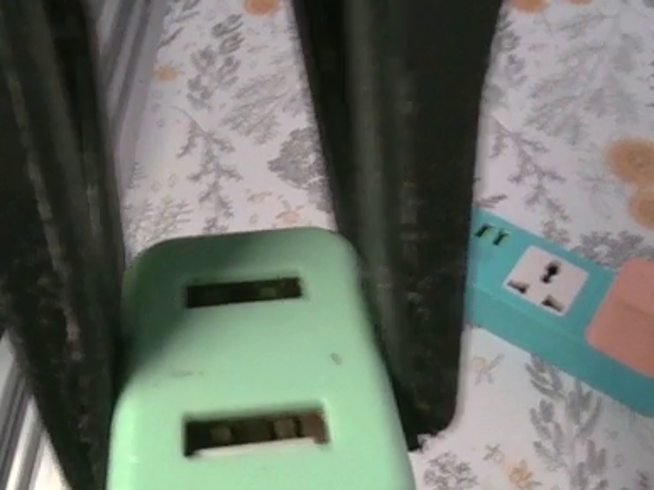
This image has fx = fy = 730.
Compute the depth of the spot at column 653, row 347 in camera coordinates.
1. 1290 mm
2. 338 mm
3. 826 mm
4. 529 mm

2

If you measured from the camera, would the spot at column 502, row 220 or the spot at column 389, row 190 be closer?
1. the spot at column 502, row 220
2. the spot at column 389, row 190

2

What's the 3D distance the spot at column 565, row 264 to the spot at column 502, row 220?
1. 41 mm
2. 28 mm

1

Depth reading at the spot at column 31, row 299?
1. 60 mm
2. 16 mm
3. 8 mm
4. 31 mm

1

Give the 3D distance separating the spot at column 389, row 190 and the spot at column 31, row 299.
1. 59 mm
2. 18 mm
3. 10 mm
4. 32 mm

4

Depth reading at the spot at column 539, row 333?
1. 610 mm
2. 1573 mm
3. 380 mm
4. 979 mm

3

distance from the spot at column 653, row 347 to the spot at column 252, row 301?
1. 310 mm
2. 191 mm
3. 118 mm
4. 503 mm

1

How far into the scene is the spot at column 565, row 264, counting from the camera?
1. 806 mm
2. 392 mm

2

